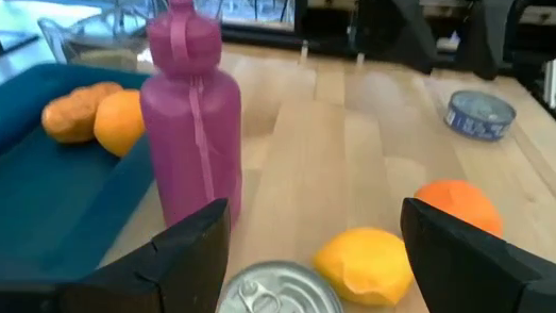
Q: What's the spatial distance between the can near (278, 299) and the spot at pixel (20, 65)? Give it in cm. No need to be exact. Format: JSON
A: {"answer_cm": 301}
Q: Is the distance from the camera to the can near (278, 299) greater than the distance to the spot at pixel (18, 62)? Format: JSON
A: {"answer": false}
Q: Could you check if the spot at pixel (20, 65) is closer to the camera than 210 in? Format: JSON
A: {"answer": true}
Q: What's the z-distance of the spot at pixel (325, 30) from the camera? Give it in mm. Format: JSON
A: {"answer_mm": 238}
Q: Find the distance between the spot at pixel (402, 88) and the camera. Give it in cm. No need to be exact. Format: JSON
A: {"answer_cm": 57}
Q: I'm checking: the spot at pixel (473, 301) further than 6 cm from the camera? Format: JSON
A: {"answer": true}
